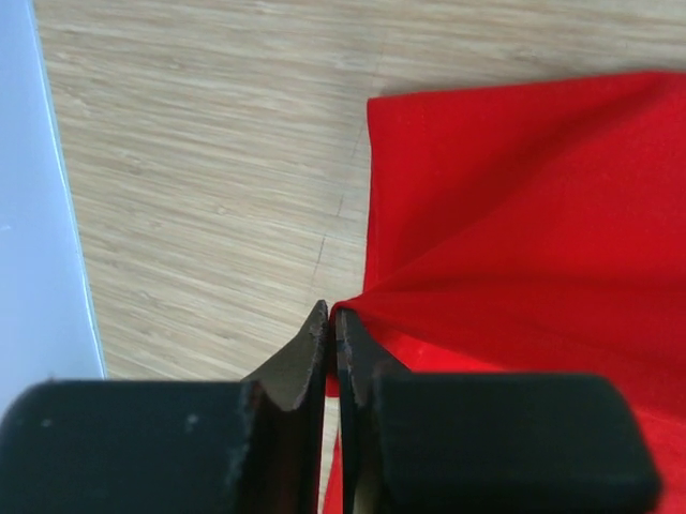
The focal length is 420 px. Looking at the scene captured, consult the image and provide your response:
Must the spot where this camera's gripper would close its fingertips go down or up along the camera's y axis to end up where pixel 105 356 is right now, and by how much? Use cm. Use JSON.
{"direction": "down", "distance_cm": 6.1}

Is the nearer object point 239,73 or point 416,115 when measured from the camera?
point 416,115

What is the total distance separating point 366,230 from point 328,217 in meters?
0.02

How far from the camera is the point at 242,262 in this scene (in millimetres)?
249

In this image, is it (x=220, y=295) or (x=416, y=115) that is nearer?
(x=416, y=115)

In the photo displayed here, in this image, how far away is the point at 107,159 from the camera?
0.828 feet

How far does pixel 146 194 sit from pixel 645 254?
10.10 inches

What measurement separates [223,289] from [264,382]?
194 millimetres

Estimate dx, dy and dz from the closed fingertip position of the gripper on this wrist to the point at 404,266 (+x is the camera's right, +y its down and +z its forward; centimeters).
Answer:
(3.2, -1.5, 4.9)

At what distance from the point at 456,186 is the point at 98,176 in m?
0.22

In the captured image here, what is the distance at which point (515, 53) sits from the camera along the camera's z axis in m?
0.16

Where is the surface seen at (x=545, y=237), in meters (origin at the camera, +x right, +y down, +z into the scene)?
(0.082, -0.009, 0.171)

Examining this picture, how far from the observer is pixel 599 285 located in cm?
17.3

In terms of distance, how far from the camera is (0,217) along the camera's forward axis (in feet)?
0.97

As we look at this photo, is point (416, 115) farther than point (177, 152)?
No

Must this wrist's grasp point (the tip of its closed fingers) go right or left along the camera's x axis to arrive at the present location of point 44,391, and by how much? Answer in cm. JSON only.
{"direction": "left", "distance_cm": 2.1}

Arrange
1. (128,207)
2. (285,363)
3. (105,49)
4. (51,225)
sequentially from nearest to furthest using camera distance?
(285,363), (105,49), (128,207), (51,225)

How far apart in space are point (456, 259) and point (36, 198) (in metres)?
0.31

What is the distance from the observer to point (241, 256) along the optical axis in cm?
24.7

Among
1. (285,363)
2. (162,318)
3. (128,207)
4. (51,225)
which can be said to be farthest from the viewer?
(51,225)

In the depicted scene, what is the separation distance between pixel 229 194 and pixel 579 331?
0.18 metres

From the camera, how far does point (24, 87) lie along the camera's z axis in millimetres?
270

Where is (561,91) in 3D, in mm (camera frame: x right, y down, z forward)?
(81, -62, 155)

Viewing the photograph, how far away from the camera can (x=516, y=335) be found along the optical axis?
18.6 cm

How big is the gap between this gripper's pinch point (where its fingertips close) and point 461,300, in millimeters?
65

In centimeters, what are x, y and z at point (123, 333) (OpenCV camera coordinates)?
(-16.8, 5.7, 31.9)

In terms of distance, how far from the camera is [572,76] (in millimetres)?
155
